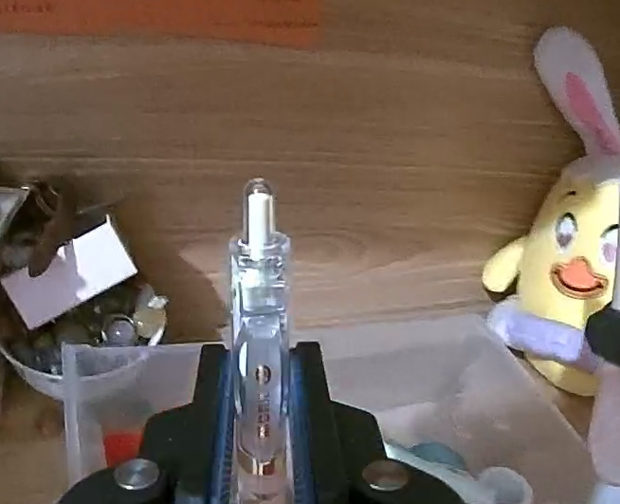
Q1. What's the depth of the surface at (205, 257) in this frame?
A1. Approximately 40.7 centimetres

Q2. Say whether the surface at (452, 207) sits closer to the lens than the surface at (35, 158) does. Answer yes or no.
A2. No

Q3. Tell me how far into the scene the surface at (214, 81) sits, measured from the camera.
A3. Approximately 34.4 centimetres

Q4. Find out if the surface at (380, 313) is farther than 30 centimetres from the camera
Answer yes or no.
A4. Yes

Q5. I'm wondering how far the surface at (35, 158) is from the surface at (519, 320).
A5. Approximately 35.1 centimetres

